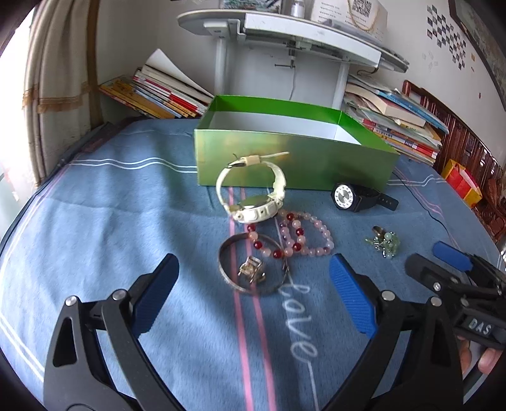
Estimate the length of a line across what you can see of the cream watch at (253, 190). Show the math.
Physical span ≈ 6.0 cm
Opposite edges: (250, 155), (257, 222)
Span in the image = √((257 - 250)² + (222 - 155)²) = 67 px
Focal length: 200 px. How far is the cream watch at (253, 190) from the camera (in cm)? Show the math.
Depth = focal length × physical span / span in the image = 200 × 6.0 / 67 = 17.9 cm
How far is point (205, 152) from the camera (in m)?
0.199
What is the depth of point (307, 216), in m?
0.204
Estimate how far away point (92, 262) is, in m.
0.129
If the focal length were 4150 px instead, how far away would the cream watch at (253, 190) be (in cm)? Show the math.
Depth = focal length × physical span / span in the image = 4150 × 6.0 / 67 = 371.6 cm
